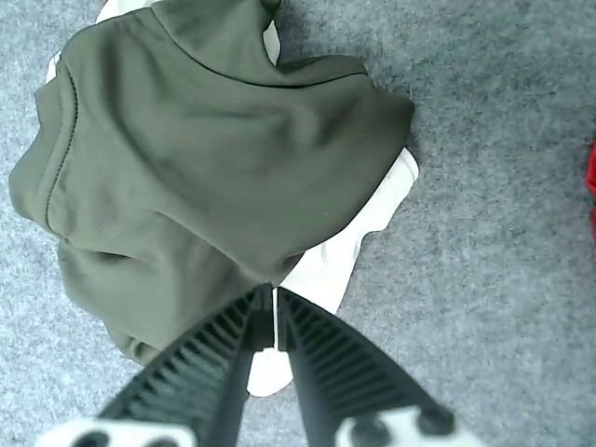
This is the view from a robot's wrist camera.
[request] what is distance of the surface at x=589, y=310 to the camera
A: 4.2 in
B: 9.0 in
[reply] B
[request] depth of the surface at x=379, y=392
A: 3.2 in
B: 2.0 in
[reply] A
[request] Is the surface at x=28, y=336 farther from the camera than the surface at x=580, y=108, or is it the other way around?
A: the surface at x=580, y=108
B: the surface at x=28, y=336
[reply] B
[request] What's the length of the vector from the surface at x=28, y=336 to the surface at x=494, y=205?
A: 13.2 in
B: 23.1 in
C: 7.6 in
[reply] A
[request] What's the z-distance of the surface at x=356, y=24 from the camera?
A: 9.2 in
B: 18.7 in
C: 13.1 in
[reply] A
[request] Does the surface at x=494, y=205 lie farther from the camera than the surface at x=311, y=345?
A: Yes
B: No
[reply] A
